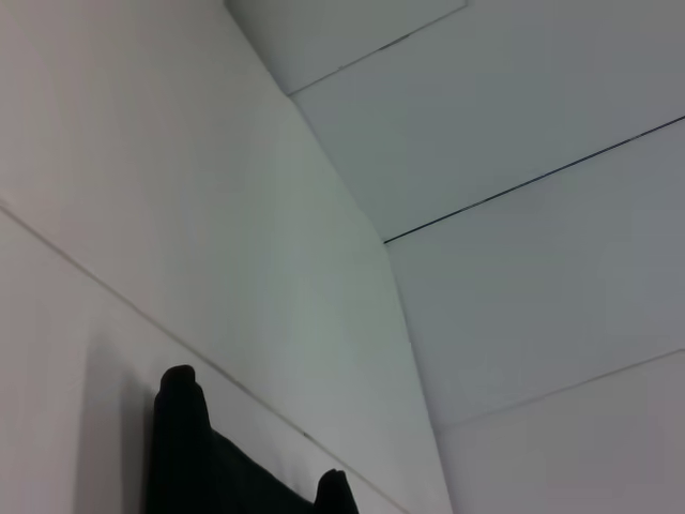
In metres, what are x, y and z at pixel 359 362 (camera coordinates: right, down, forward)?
(0.029, 0.125, 0.806)

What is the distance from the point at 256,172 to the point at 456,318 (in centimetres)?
55.4

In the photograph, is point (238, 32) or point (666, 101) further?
point (666, 101)

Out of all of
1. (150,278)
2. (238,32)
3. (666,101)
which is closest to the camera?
(150,278)

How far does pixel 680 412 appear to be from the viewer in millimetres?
908

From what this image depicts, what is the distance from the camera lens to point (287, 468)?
0.510m

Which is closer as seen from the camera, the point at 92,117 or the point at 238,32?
the point at 92,117

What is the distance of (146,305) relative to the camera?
1.358ft

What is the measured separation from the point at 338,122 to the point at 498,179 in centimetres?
33.5

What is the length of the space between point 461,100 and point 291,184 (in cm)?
38.2

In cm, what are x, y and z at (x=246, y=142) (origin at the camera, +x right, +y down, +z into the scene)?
(-9.8, -13.1, 72.3)

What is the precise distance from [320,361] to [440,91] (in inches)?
21.64

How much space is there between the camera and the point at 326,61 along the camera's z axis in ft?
3.150

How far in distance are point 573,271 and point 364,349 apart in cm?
43.7

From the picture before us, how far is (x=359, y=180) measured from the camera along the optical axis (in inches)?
45.19

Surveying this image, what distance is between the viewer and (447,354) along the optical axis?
3.633 feet

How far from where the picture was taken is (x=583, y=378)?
98.8 centimetres

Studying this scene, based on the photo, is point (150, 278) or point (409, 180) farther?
point (409, 180)

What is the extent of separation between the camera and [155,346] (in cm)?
40.6

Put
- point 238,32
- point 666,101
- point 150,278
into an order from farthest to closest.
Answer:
point 666,101 → point 238,32 → point 150,278

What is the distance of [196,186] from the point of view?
55.4 cm

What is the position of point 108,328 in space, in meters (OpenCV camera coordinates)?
(-0.128, 0.038, 0.370)

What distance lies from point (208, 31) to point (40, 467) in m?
0.577
